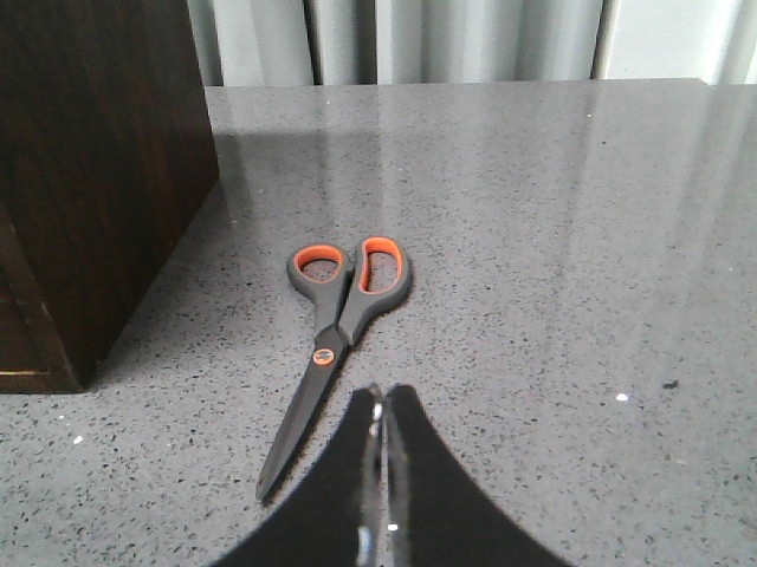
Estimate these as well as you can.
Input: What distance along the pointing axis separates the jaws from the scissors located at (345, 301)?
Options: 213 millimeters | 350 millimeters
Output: 213 millimeters
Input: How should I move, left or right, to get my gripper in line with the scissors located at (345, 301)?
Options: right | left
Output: left
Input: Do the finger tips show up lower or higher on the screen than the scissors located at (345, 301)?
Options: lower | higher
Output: lower
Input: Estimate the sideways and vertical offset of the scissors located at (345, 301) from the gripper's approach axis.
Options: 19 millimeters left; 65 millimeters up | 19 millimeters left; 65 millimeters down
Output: 19 millimeters left; 65 millimeters down
